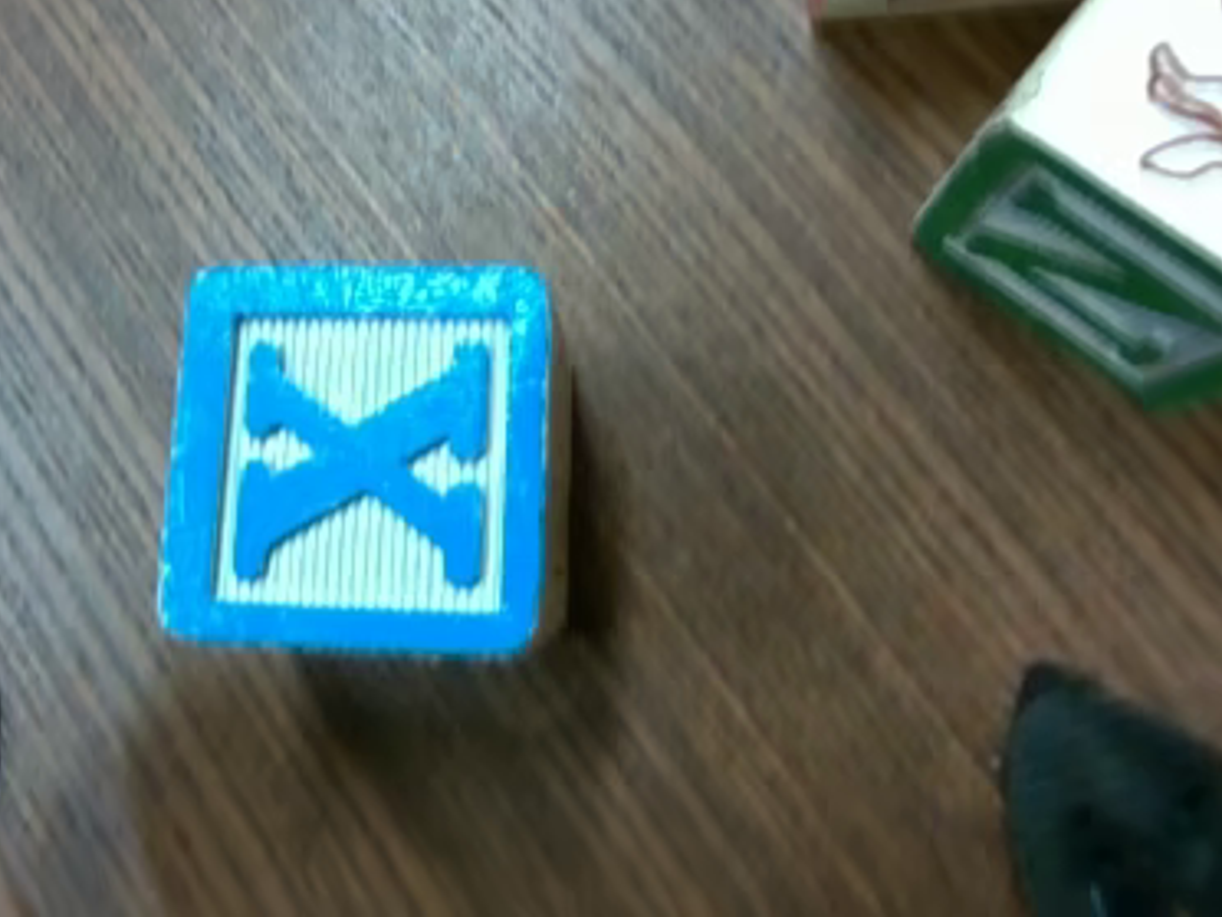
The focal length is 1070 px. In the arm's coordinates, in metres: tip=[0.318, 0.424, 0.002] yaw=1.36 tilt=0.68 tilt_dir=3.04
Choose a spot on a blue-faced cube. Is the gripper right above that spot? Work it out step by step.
Blue-faced cube: pixel (369, 451)
Where the gripper would land: (509, 702)
Offset right in the picture ≈ -0.009 m
Offset up in the picture ≈ 0.021 m
Picture right, in the arm's axes = (cos(yaw), sin(yaw)) = (cos(1.36), sin(1.36)) = (0.209, 0.978)
Picture up, in the arm's axes = (-sin(yaw), cos(yaw)) = (-0.978, 0.209)
Move = offset right * picture right + offset up * picture up = -0.009 * (0.209, 0.978) + 0.021 * (-0.978, 0.209) = (-0.022, -0.004) m
Goal = tip + move = (0.318, 0.424) + (-0.022, -0.004) = (0.296, 0.420) m
Distance to move = sqrt((-0.022)^2 + (-0.004)^2) = 0.022 m
Lined up (within 0.02 m)? 0.022 >= 0.02, so no
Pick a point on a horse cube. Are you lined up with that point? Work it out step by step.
Horse cube: pixel (1203, 188)
Where the gripper would land: (509, 702)
Offset right in the picture ≈ 0.055 m
Offset up in the picture ≈ 0.040 m
Picture right, in the arm's axes = (cos(yaw), sin(yaw)) = (cos(1.36), sin(1.36)) = (0.209, 0.978)
Picture up, in the arm's axes = (-sin(yaw), cos(yaw)) = (-0.978, 0.209)
Move = offset right * picture right + offset up * picture up = 0.055 * (0.209, 0.978) + 0.040 * (-0.978, 0.209) = (-0.028, 0.062) m
Goal = tip + move = (0.318, 0.424) + (-0.028, 0.062) = (0.290, 0.486) m
Distance to move = sqrt((-0.028)^2 + 0.062^2) = 0.068 m
Lined up (within 0.02 m)? 0.068 >= 0.02, so no
